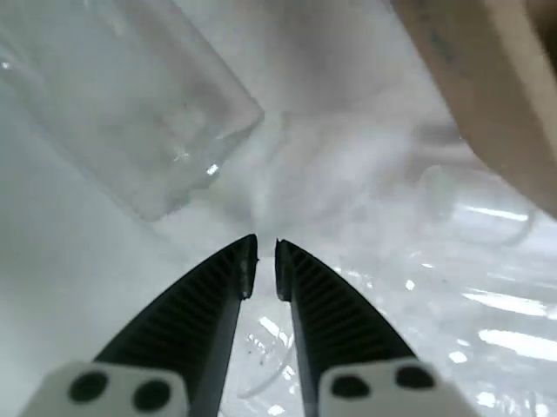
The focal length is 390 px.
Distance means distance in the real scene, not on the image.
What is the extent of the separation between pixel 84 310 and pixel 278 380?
8.2 cm

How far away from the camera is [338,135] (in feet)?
0.413

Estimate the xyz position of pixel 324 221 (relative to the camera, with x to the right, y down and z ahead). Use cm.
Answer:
(1.4, 0.5, 13.7)

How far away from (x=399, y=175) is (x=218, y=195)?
6.1 cm

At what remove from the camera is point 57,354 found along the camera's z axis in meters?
0.160

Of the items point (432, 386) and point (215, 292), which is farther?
point (215, 292)

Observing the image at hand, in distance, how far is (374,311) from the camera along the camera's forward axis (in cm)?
10.1

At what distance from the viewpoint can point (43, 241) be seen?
0.459ft

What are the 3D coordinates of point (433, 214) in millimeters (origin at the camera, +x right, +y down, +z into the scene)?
(52, 2, 135)

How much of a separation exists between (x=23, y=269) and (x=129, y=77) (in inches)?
3.26

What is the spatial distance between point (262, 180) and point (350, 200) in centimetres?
3.1

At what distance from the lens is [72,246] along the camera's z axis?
0.462 ft

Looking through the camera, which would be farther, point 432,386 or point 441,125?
point 441,125

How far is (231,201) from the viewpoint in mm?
135

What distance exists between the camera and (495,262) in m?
0.142

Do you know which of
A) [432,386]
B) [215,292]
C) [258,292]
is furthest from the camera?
[258,292]

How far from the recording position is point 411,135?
12.6 centimetres

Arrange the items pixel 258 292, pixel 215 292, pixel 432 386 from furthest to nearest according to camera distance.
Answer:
pixel 258 292
pixel 215 292
pixel 432 386

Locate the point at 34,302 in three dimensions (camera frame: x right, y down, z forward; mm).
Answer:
(-95, 36, 150)

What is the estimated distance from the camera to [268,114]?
123 millimetres

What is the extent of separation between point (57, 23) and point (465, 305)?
166mm
